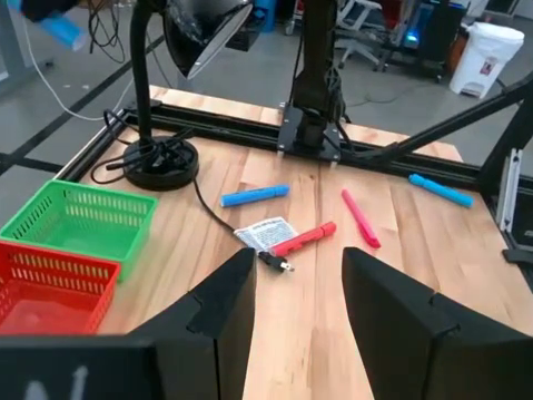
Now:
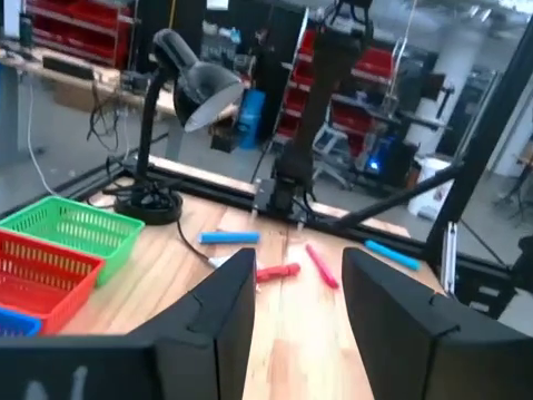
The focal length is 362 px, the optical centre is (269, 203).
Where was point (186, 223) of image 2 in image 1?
[205, 181]
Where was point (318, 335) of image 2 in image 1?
hidden
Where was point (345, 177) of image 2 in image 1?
[378, 55]
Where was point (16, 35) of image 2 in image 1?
out of view
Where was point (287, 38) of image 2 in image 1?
out of view
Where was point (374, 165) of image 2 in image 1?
[412, 37]
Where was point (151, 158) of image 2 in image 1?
[158, 92]
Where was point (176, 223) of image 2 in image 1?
[193, 184]
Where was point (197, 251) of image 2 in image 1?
[220, 219]
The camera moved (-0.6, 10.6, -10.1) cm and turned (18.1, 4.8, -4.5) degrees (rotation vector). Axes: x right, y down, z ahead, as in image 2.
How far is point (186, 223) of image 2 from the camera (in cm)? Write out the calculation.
Same point in image 1: (205, 181)
Lens distortion: small
Corrected for the turn = (205, 181) rotated by (-18.1, -4.8, 4.5) degrees = (168, 292)
Parallax in y = 292 - 223 = 69 px
Pixels from centre = 292 - 203 = 89 px
Depth = (focal length * move down - pixels from centre * move ahead) / parallax = (362 * 10.6 - 89 * (-10.1)) / 69 = (3837.2 - (-898.9)) / 69 = 4736.1 / 69 = 68.6 cm
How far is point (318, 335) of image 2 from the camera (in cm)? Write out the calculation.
Same point in image 1: hidden, so can't triangulate
Estimated depth ~ 50.3 cm
